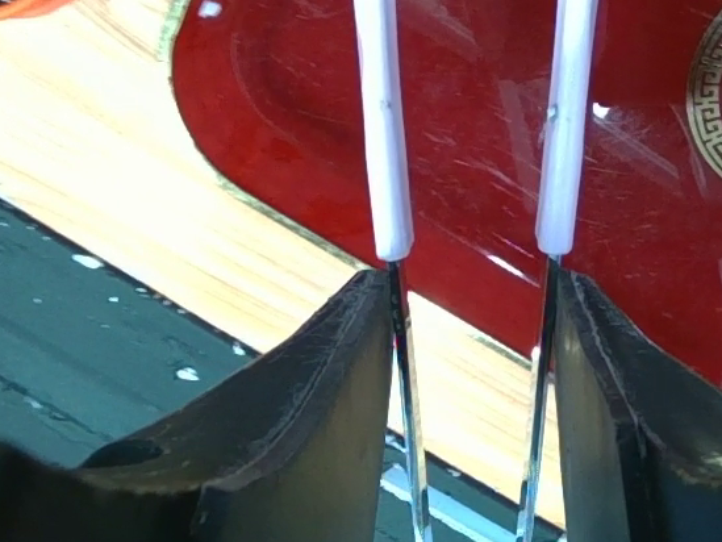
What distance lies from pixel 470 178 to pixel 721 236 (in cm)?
5.8

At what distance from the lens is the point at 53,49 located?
210mm

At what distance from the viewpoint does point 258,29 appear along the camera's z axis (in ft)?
0.620

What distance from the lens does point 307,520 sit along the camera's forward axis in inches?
2.82

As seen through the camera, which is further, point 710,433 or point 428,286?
point 428,286

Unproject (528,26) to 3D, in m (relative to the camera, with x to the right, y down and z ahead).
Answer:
(0.035, -0.050, 0.168)

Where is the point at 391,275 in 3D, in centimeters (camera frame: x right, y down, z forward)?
(0.5, 0.1, 13.7)

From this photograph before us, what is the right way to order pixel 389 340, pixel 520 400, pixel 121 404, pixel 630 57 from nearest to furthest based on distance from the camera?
pixel 389 340 < pixel 630 57 < pixel 520 400 < pixel 121 404

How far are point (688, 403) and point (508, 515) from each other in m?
0.186

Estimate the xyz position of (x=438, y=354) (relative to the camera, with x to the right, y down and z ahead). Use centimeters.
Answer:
(2.2, 2.2, 23.0)

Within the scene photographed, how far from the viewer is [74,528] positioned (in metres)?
0.040

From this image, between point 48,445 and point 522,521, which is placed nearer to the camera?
point 522,521

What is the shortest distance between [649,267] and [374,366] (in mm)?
105

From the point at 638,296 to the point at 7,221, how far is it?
0.171 m

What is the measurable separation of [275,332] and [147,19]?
91 millimetres

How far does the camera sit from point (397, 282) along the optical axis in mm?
136

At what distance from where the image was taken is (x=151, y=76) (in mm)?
206

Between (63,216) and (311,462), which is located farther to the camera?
(63,216)

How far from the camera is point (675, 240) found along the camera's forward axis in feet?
0.612

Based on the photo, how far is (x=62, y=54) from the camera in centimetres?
21.1

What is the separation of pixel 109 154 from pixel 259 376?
143mm

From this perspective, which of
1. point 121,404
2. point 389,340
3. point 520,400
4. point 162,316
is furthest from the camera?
point 121,404

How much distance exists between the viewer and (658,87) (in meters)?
0.167
